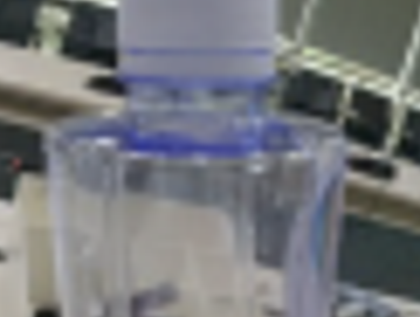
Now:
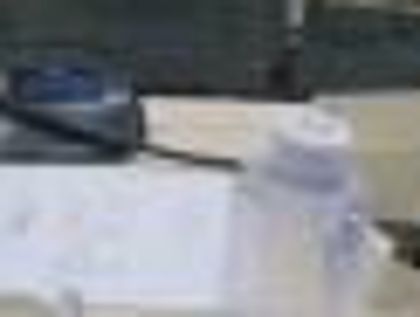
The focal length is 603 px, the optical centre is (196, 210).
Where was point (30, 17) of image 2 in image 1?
out of view
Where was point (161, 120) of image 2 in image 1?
out of view
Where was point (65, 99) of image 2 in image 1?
out of view
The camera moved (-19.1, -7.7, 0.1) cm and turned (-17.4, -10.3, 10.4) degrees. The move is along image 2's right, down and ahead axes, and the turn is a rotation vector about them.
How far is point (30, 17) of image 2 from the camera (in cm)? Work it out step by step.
Same point in image 1: out of view, so can't triangulate
Depth by eye ≈ 179.4 cm
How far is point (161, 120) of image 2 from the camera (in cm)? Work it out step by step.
Same point in image 1: out of view, so can't triangulate
Depth by eye ≈ 74.3 cm
